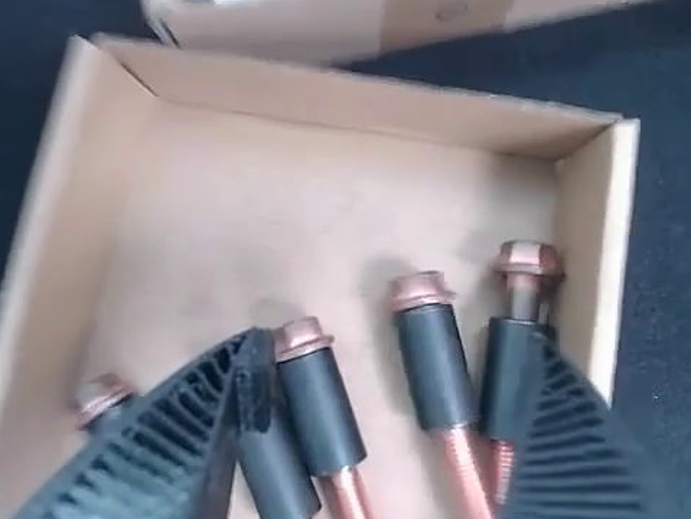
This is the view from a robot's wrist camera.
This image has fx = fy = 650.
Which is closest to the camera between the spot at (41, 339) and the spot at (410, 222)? the spot at (41, 339)
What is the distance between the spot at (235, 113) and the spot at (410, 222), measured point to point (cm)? 6.8 centimetres
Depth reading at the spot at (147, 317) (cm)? 20.9 centimetres
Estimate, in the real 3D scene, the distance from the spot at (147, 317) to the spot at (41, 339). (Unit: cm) 3.7 centimetres
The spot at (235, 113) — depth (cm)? 21.3 centimetres
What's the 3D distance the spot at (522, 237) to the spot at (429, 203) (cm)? 3.0 centimetres
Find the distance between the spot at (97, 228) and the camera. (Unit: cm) 20.1 centimetres
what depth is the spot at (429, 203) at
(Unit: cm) 20.8 centimetres
